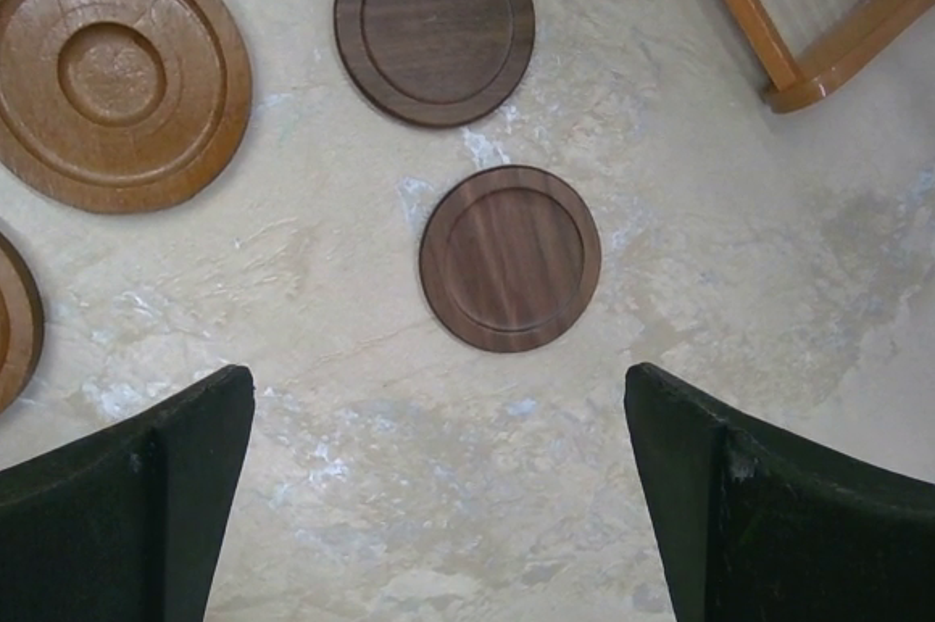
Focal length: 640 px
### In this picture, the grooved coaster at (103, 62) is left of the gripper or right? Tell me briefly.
For the grooved coaster at (103, 62), it's left.

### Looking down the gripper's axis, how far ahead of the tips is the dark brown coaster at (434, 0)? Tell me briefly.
19.6 cm along the approach axis.

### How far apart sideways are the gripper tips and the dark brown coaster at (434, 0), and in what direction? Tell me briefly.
Around 0.2 cm left.

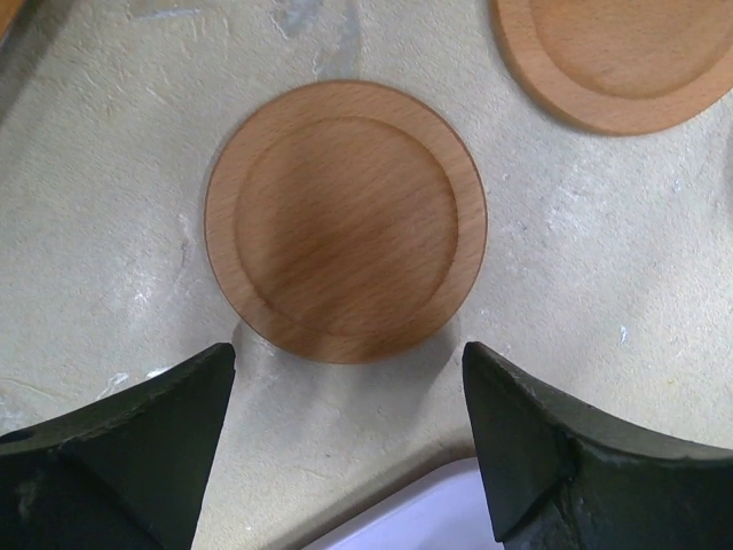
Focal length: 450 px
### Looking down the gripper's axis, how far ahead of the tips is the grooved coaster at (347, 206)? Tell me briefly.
3.3 cm along the approach axis.

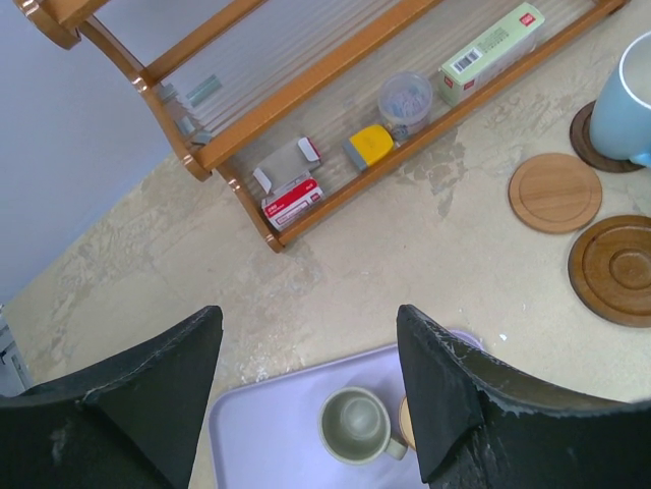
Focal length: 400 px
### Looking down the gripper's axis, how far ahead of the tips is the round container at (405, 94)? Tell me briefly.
35.6 cm along the approach axis.

